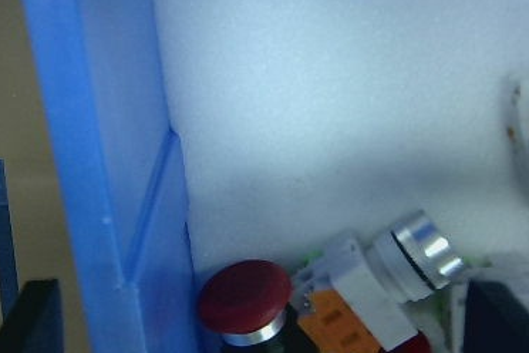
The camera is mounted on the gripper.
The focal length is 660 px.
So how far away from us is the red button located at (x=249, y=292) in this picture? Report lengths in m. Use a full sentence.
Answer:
From the viewpoint of this photo, the red button located at (x=249, y=292) is 0.256 m away.
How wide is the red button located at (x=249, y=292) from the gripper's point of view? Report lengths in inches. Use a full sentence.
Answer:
Edge to edge, the red button located at (x=249, y=292) spans 1.4 in.
